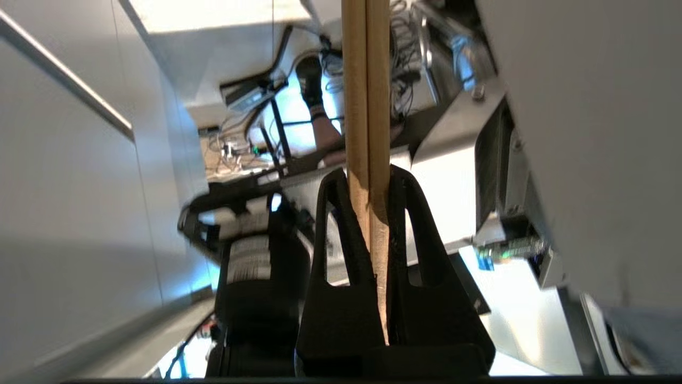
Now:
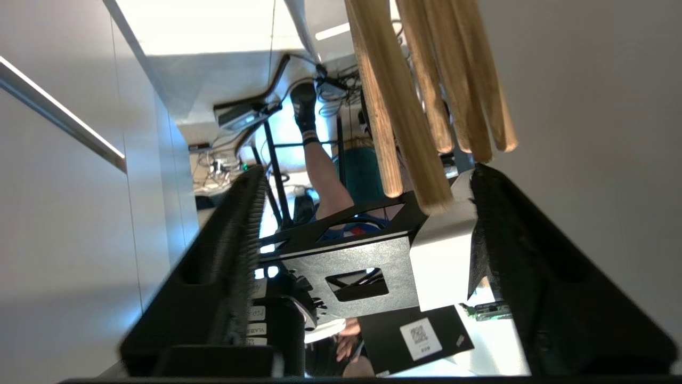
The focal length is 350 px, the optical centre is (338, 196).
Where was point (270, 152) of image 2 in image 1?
[279, 130]
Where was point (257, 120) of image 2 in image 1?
[264, 99]
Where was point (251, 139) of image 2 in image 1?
[260, 119]
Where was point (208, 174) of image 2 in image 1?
[219, 158]
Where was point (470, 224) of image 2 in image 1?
[471, 136]
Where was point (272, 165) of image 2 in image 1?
[281, 144]
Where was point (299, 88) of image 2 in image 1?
[304, 61]
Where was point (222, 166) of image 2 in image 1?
[233, 149]
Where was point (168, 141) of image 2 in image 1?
[176, 120]
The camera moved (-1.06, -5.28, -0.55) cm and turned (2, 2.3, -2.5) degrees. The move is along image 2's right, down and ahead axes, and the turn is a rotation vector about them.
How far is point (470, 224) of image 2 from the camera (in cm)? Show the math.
In image 1: (471, 136)
Lens distortion: small
Without the rotation = (471, 136) rotated by (-2, -2.3, 2.5) degrees = (457, 155)
Parallax in y = 155 - 224 = -69 px
Pixels from centre = 155 - 196 = -41 px
Depth = (focal length * move down - pixels from centre * move ahead) / parallax = (350 * (-5.28) - (-41) * (-0.55)) / (-69) = (-1848 - 22.55) / (-69) = -1870.55 / (-69) = 27.1 cm
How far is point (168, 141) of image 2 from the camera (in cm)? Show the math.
In image 1: (176, 120)
Lens distortion: small
Without the rotation = (176, 120) rotated by (-2, -2.3, 2.5) degrees = (163, 124)
Parallax in y = 124 - 141 = -17 px
Pixels from centre = 124 - 196 = -72 px
Depth = (focal length * move down - pixels from centre * move ahead) / parallax = (350 * (-5.28) - (-72) * (-0.55)) / (-17) = (-1848 - 39.6) / (-17) = -1887.6 / (-17) = 111.0 cm
